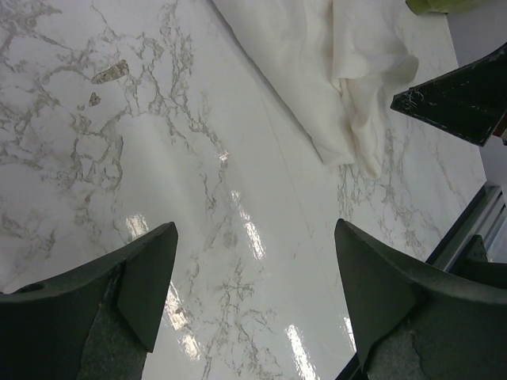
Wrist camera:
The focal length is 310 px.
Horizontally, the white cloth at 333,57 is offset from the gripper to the right.
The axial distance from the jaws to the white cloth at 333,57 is 18 cm.
